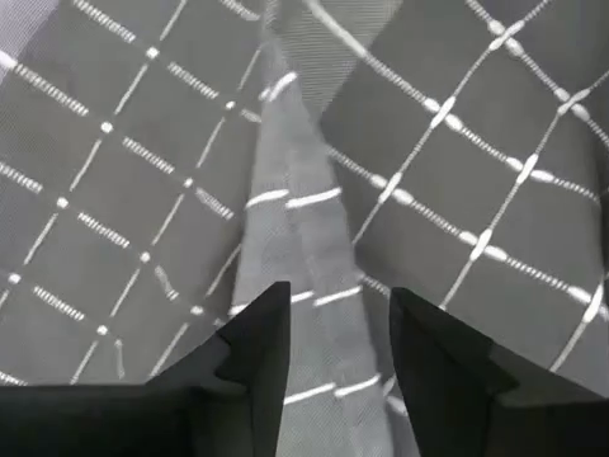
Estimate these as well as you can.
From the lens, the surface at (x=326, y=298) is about 15.4 centimeters away.
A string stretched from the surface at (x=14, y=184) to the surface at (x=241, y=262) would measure 8.5 centimeters.
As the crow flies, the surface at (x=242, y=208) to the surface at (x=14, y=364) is 10.0 centimeters.
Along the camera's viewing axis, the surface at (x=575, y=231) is 16.2 centimeters out.
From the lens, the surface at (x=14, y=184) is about 14.4 centimeters away.
